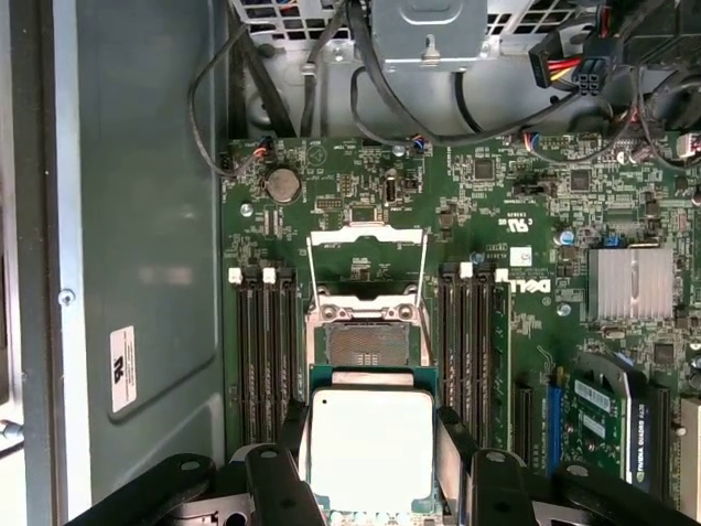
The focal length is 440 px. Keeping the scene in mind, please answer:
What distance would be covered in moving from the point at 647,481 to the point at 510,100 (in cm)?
22.5

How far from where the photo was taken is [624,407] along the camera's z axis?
200mm

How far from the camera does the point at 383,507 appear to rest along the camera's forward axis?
147 millimetres

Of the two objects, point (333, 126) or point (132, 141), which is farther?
point (333, 126)

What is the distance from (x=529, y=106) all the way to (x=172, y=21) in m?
0.21

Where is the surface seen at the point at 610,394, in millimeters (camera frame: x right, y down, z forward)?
(125, 63, 208)

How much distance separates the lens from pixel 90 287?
0.481 ft

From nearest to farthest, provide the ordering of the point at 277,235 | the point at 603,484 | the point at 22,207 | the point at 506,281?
1. the point at 603,484
2. the point at 22,207
3. the point at 506,281
4. the point at 277,235

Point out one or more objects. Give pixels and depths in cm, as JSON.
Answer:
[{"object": "finned heatsink", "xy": [628, 283], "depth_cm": 25.6}, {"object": "motherboard", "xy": [516, 219], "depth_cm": 26.9}, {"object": "socket", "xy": [367, 344], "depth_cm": 26.7}, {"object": "cpu", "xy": [371, 449], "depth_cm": 14.6}]

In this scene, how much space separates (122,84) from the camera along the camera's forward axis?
0.17 metres

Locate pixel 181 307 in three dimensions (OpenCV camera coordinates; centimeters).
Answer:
(-8.6, 2.2, 22.1)

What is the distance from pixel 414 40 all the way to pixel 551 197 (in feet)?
0.45

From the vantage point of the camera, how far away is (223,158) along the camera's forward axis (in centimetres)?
26.6

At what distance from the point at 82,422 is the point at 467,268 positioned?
198 mm

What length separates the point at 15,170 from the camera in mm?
123

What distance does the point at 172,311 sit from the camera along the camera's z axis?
0.21 meters

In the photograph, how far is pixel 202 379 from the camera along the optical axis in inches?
9.63

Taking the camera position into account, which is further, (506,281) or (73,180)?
(506,281)
